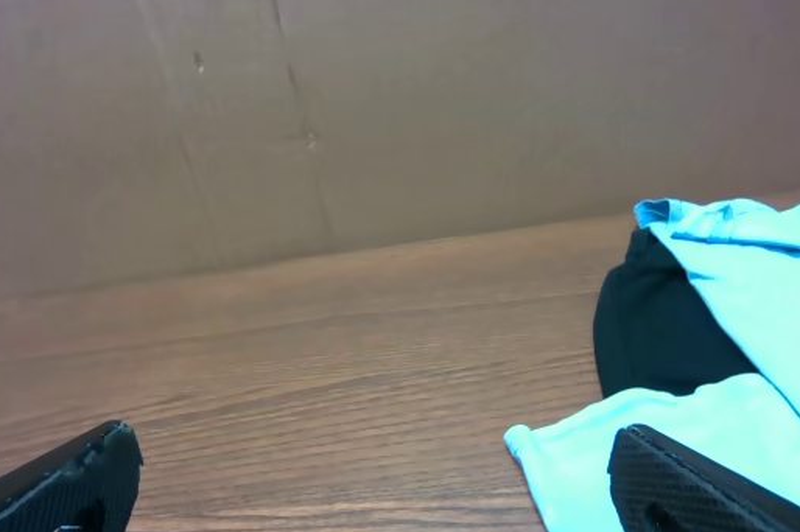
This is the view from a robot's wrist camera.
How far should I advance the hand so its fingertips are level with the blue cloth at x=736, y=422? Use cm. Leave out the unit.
15.9

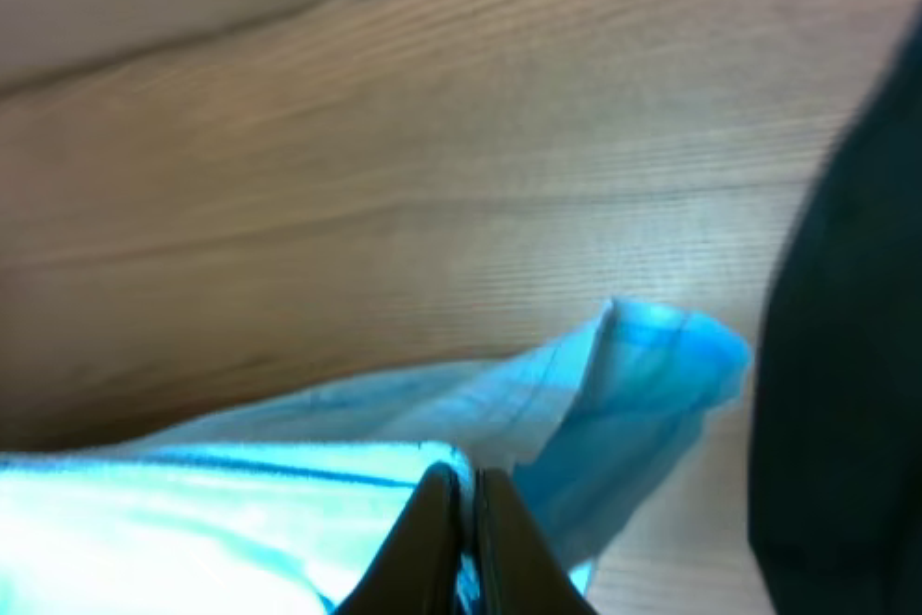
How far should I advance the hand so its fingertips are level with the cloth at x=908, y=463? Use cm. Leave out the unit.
15.5

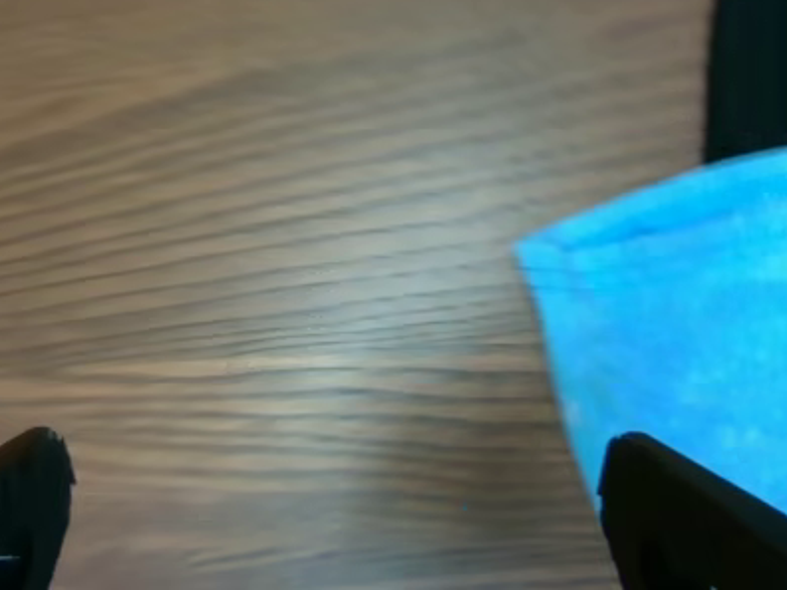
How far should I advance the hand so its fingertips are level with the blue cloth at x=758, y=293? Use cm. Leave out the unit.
12.1

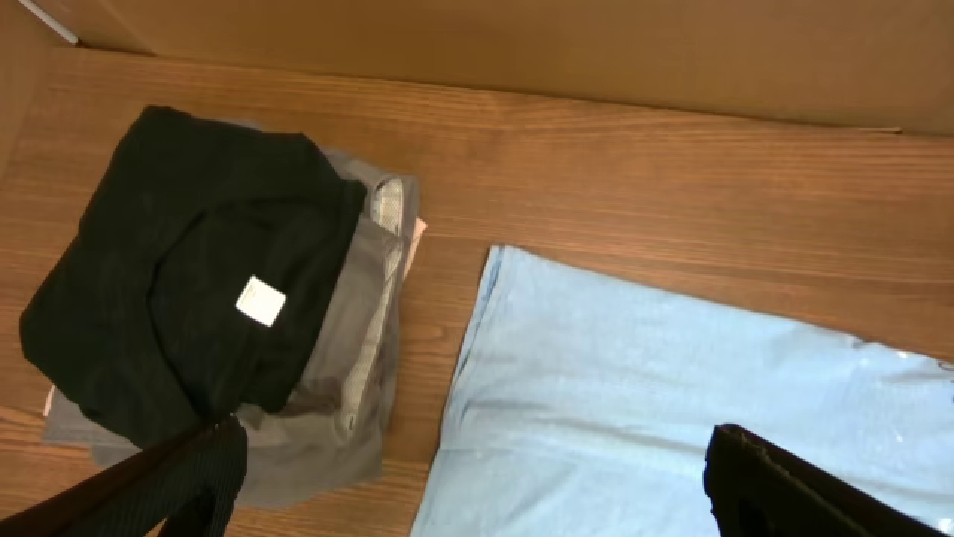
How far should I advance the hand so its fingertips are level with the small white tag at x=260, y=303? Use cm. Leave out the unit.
24.3

